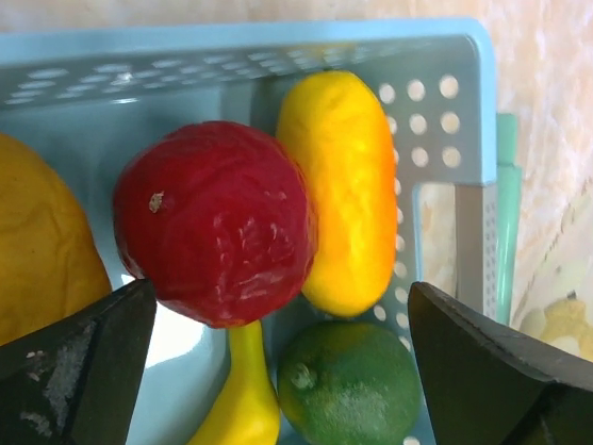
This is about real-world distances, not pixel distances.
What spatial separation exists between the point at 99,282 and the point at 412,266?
151 mm

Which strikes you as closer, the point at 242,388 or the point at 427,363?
the point at 427,363

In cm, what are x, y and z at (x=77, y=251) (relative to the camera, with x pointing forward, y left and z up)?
(12.8, 6.3, -0.8)

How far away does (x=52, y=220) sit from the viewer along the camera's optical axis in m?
0.123

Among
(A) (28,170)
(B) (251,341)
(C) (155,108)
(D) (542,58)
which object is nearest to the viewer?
(A) (28,170)

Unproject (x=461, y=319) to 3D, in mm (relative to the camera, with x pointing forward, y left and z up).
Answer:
(109, -39, -23)

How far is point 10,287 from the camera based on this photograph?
112mm

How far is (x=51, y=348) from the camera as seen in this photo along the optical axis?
87 mm

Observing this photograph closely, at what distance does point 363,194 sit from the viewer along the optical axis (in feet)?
0.617

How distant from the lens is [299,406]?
0.650ft

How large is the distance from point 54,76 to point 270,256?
0.250 feet

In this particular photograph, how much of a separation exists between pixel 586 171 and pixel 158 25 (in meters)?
0.438

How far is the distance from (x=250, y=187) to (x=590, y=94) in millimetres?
433

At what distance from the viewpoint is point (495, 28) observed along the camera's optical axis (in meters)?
0.332

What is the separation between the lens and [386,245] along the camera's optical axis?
20.4cm

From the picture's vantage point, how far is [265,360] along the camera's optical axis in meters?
0.232

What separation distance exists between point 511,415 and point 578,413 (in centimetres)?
2.0

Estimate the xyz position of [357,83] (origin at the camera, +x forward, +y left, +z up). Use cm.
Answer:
(18.9, -2.4, 5.6)

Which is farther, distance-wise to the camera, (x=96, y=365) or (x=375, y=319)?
(x=375, y=319)

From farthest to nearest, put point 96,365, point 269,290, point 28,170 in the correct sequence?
1. point 269,290
2. point 28,170
3. point 96,365

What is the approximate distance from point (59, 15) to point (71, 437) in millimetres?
144

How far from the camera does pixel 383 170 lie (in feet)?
0.634

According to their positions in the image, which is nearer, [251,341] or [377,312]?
[251,341]
